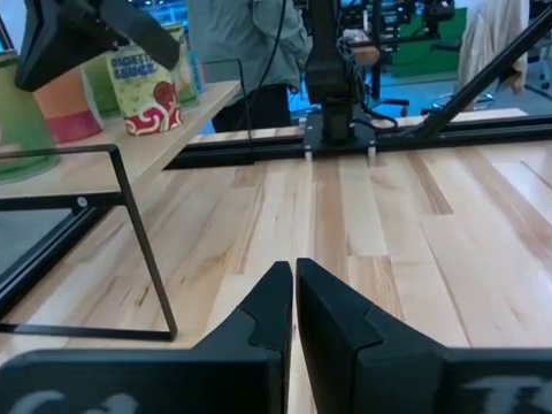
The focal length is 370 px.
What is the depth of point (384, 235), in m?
0.429
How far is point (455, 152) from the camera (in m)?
0.598
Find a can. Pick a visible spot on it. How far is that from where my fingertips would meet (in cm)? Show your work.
Where the fingertips would meet: pixel (291, 275), depth ≈ 11.0 cm
Can: pixel (146, 96), depth ≈ 36.9 cm
Ahead = object depth − fingertip depth = 36.9 − 11.0 = 25.9 cm
Right of the fingertips ≈ -11.9 cm
Down from the fingertips ≈ -13.3 cm
Total distance = √(ahead² + right² + down²) = √(25.9² + (-11.9)² + (-13.3)²) = 31.5 cm
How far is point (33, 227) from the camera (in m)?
2.421
